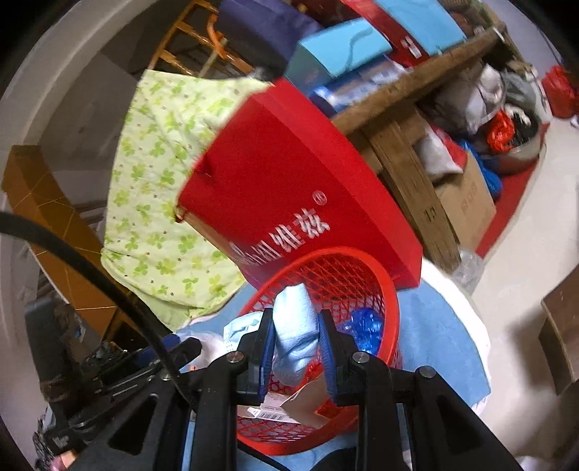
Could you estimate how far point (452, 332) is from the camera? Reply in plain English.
The depth of point (452, 332) is 218 mm.

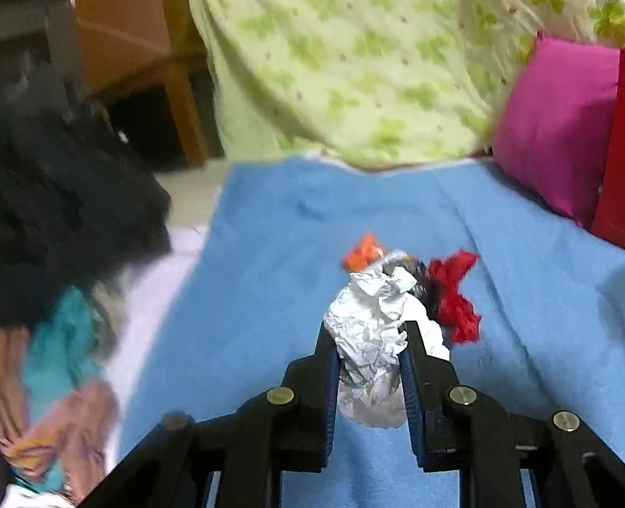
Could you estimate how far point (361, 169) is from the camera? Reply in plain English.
The depth of point (361, 169) is 873 mm.

